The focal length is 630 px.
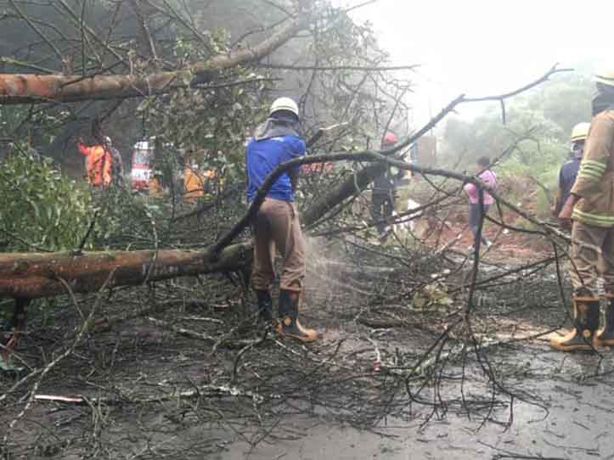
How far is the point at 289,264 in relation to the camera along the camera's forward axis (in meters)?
4.30

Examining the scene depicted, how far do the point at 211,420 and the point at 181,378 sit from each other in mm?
614

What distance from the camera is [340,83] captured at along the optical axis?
19.4ft

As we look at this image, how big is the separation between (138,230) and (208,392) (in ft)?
8.51

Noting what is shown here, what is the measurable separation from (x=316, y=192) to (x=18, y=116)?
2716mm

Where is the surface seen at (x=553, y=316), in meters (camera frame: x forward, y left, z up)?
(5.05, -1.95, -0.68)

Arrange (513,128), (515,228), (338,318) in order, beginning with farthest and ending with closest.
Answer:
(513,128), (338,318), (515,228)

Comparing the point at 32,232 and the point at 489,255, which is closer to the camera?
the point at 32,232

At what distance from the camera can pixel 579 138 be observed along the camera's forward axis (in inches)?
219

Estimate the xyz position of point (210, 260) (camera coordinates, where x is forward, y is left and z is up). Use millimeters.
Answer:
(4158, 638, -198)

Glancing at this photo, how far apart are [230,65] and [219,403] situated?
10.2 ft

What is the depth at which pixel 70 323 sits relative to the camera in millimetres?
4061

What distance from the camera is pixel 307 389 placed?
10.2 ft

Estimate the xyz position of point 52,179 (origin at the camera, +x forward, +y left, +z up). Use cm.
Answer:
(414, 168, 33)

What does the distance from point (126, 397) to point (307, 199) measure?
3.05m

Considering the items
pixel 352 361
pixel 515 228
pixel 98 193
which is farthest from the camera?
pixel 98 193

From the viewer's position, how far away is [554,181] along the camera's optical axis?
1126cm

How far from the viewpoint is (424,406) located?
3.02 metres

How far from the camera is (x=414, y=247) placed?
19.5 feet

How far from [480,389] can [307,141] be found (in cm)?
267

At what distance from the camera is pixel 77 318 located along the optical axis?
4151mm

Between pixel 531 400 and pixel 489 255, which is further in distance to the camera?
pixel 489 255

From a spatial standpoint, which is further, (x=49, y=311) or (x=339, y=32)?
(x=339, y=32)
